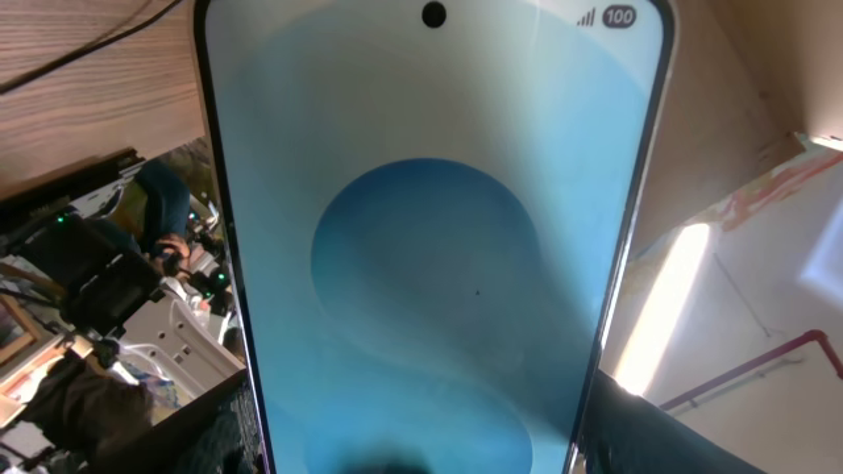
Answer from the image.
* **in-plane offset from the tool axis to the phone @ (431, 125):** 0.2 centimeters to the right, 5.8 centimeters up
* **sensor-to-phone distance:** 7.1 centimeters
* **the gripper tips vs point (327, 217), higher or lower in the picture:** lower
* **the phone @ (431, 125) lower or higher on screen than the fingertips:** higher
